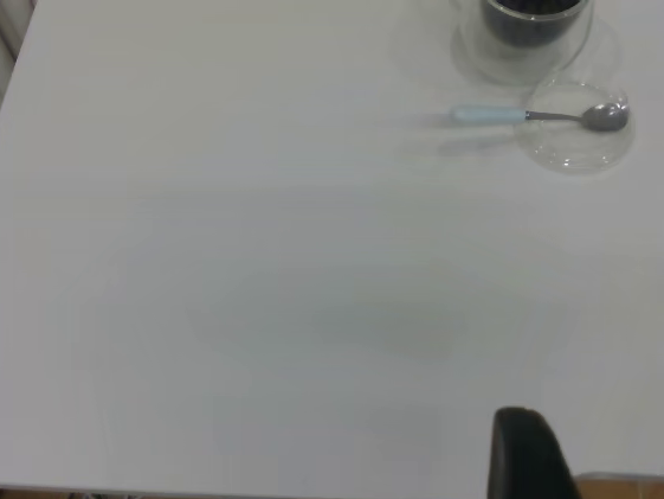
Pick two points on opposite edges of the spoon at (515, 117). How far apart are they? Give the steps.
True span ≈ 13.5 cm
Edges: (451, 117), (627, 117)
Span in the image = 627 - 451 = 176 px
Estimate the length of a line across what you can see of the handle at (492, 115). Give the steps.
True span ≈ 5.8 cm
Edges: (451, 115), (526, 115)
Span in the image = 526 - 451 = 75 px
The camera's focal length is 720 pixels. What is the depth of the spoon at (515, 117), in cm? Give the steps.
Distance from the camera = focal length · true span / span in the image = 720 · 13.5 / 176 = 55.2 cm
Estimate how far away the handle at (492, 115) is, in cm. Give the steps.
Distance from the camera = focal length · true span / span in the image = 720 · 5.8 / 75 = 55.7 cm
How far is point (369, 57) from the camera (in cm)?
60.2
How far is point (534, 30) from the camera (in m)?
0.530
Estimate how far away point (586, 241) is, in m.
0.527
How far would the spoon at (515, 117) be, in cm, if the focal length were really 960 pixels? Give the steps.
Distance from the camera = focal length · true span / span in the image = 960 · 13.5 / 176 = 73.6 cm
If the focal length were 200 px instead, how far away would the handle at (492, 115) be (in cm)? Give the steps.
Distance from the camera = focal length · true span / span in the image = 200 · 5.8 / 75 = 15.5 cm
